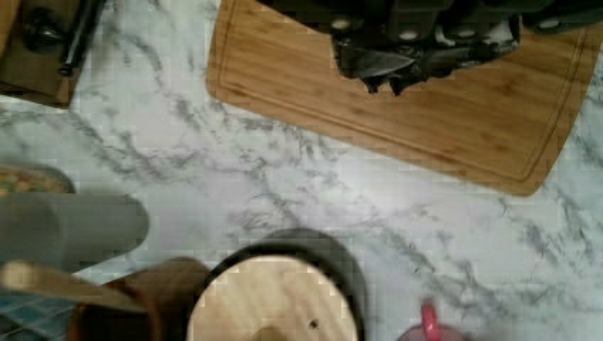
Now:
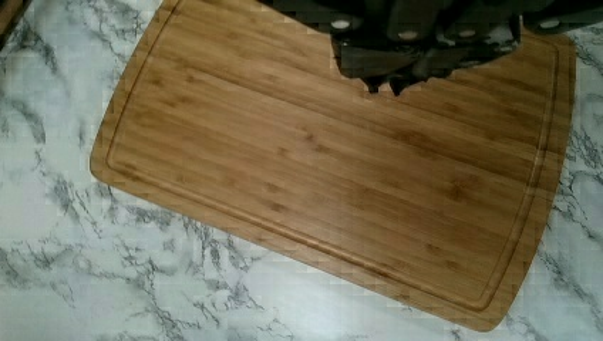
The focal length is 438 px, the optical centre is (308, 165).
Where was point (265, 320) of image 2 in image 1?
[352, 197]
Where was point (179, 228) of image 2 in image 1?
[280, 132]
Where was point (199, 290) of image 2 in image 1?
[300, 177]
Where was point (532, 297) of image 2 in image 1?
[564, 170]
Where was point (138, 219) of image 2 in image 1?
[247, 127]
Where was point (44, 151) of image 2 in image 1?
[163, 77]
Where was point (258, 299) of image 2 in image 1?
[346, 182]
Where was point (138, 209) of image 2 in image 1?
[246, 119]
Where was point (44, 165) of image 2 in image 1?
[165, 88]
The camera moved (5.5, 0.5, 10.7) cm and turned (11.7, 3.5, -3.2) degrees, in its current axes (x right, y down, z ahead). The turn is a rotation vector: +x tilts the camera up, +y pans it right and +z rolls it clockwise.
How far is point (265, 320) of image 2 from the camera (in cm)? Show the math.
In image 1: (352, 197)
Lens distortion: small
With the camera's turn undone = (352, 197) rotated by (-11.7, -3.5, 3.2) degrees = (322, 291)
Shift in x = 322 − 265 = 57 px
Pixels from centre = 322 − 308 = 14 px
Depth = (focal length × move right − pixels from centre × move ahead) / shift = (438 × 5.5 − 14 × 10.7) / 57 = (2409 − 149.8) / 57 = 2259.2 / 57 = 39.6 cm
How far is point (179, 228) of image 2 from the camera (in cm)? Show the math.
In image 1: (280, 132)
Lens distortion: small
With the camera's turn undone = (280, 132) rotated by (-11.7, -3.5, 3.2) degrees = (252, 220)
Shift in x = 252 − 179 = 73 px
Pixels from centre = 252 − 308 = -56 px
Depth = (focal length × move right − pixels from centre × move ahead) / shift = (438 × 5.5 − (-56) × 10.7) / 73 = (2409 − (-599.2)) / 73 = 3008.2 / 73 = 41.2 cm
